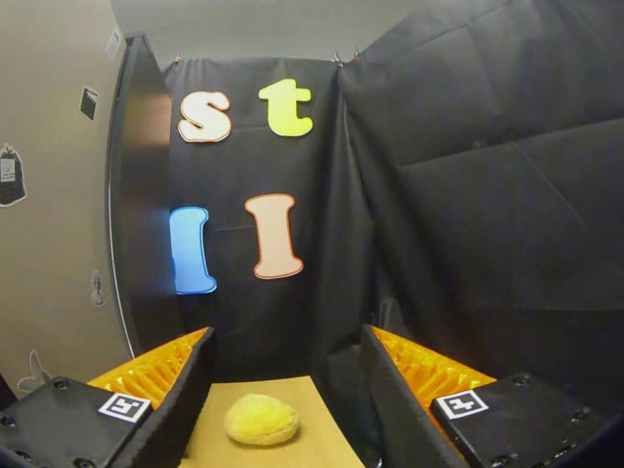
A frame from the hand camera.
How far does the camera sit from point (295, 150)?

915 millimeters

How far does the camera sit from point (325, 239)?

930 millimeters

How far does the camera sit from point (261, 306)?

877 millimeters

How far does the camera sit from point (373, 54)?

759 millimeters

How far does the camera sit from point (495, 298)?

501 millimeters

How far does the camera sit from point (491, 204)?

499 millimeters

